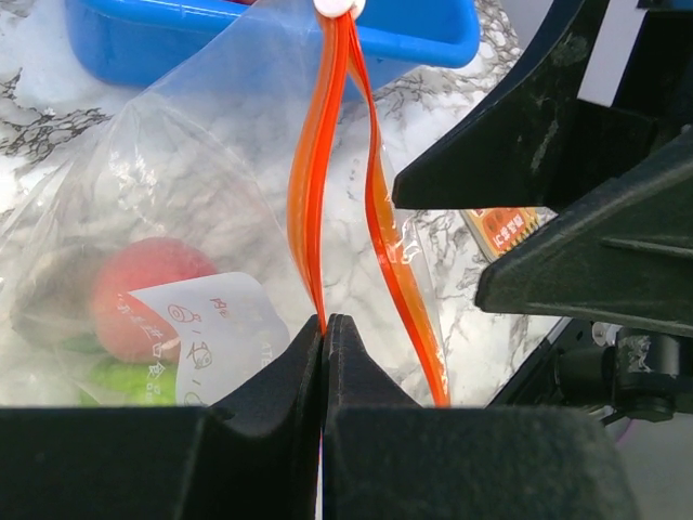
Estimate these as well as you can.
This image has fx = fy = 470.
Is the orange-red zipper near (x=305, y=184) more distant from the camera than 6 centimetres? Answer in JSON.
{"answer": true}

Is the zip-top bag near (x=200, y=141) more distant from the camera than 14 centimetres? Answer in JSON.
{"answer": true}

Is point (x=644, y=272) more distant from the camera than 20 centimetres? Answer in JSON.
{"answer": false}

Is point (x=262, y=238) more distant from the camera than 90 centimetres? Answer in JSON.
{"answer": false}

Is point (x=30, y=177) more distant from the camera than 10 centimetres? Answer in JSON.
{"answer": true}

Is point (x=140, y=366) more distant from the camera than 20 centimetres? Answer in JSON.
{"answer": true}

